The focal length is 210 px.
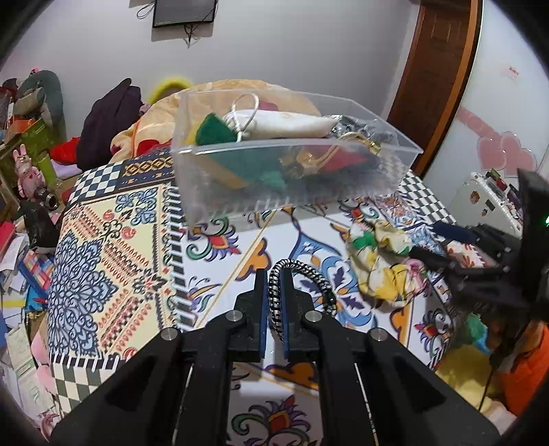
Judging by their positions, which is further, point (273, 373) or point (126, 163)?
point (126, 163)

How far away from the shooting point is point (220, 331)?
68 mm

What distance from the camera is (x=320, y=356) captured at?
6.1 cm

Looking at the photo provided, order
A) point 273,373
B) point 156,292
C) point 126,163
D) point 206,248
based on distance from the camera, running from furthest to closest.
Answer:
1. point 126,163
2. point 206,248
3. point 156,292
4. point 273,373

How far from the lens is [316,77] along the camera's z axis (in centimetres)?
146.4

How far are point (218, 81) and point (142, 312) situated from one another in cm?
84.9

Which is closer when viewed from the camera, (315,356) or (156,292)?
(315,356)

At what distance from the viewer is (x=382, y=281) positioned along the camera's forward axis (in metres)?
0.139

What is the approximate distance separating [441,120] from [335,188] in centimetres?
136.0

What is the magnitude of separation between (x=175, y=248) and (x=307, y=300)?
114 mm

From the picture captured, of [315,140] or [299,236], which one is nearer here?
[315,140]

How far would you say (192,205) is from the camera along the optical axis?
155 mm

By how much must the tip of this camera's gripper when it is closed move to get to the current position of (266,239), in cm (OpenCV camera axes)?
(-0.7, -2.0, 4.5)

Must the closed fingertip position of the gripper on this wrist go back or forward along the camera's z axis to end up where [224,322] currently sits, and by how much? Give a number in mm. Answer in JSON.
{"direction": "back", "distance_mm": 57}

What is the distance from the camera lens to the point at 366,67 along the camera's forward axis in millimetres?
1482

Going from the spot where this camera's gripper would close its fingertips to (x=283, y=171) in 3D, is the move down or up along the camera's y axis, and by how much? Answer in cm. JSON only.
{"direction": "up", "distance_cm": 7.4}

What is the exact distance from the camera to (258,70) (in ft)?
4.194

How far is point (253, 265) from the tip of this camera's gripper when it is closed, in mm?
31

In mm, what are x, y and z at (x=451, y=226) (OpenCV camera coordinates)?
(200, 6, 177)

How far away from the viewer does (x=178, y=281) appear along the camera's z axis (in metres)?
0.139

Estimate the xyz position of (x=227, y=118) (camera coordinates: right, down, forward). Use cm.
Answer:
(-4.3, -9.4, 17.4)

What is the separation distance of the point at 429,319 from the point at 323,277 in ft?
0.364

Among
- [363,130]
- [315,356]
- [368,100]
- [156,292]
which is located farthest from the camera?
[368,100]

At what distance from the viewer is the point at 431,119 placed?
1.401 metres

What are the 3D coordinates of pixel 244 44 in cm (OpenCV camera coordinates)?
(-21.3, -124.2, 107.6)

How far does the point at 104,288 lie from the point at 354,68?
7.121 ft

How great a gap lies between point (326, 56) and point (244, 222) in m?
1.839
